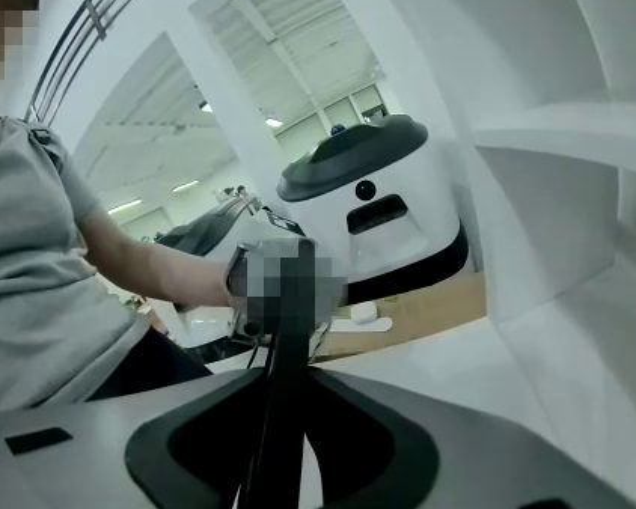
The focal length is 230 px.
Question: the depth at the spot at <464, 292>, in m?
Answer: 0.451 m

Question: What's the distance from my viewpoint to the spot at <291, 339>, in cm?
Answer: 10.5 cm

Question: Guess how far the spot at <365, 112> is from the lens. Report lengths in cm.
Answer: 469.4 cm

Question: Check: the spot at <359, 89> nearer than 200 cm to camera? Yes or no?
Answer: no

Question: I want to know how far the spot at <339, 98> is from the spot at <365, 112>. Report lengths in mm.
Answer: 660 mm

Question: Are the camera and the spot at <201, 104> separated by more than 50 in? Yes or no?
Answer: yes

